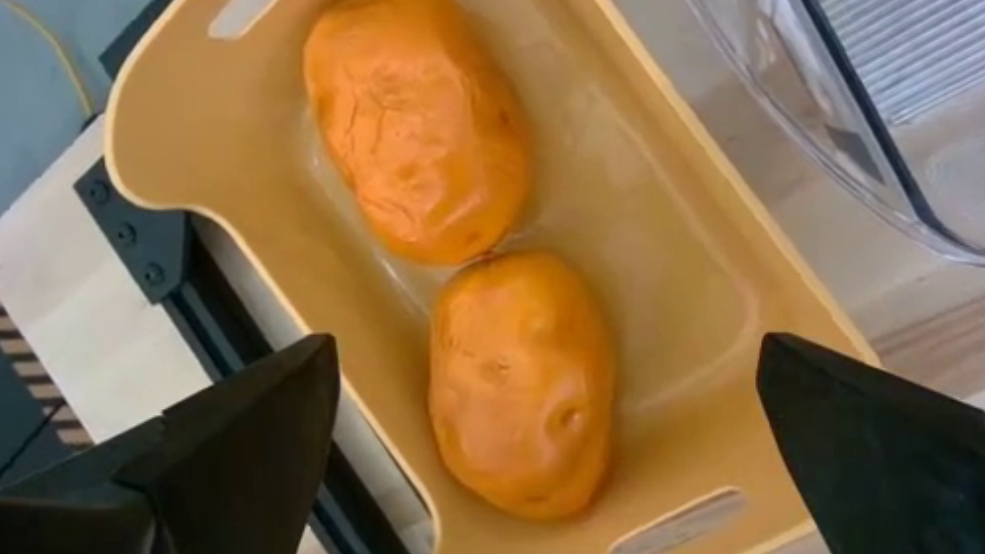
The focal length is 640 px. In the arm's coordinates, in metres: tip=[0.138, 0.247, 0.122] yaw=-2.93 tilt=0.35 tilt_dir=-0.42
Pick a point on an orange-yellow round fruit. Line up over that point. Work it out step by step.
Orange-yellow round fruit: at (521, 335)
Spot straight below the gripper: (621, 259)
Gap right in the picture ≈ -0.027 m
Gap up in the picture ≈ -0.019 m
Picture right, in the arm's axes = (cos(yaw), sin(yaw)) = (cos(-2.93), sin(-2.93)) = (-0.978, -0.210)
Picture up, in the arm's axes = (-sin(yaw), cos(yaw)) = (0.210, -0.978)
Move = gap right × picture right + gap up × picture up = -0.027 × (-0.978, -0.210) + (-0.019) × (0.210, -0.978) = (0.022, 0.024) m
Target = tip + move = (0.138, 0.247) + (0.022, 0.024) = (0.160, 0.271) m
Distance to move = √(0.022² + 0.024²) = 0.033 m
Lined up before moving (within 0.02 m)? 0.033 ≥ 0.02, so no
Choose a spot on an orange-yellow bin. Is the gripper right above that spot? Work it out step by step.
Orange-yellow bin: at (645, 208)
Spot straight below the gripper: (621, 259)
Gap right in the picture ≈ 0.008 m
Gap up in the picture ≈ 0.019 m
Picture right, in the arm's axes = (cos(yaw), sin(yaw)) = (cos(-2.93), sin(-2.93)) = (-0.978, -0.210)
Picture up, in the arm's axes = (-sin(yaw), cos(yaw)) = (0.210, -0.978)
Move = gap right × picture right + gap up × picture up = 0.008 × (-0.978, -0.210) + 0.019 × (0.210, -0.978) = (-0.004, -0.020) m
Target = tip + move = (0.138, 0.247) + (-0.004, -0.020) = (0.134, 0.227) m
Distance to move = √((-0.004)² + (-0.020)²) = 0.02040 m
Lined up (within 0.02 m)? 0.02040 ≥ 0.02, so no
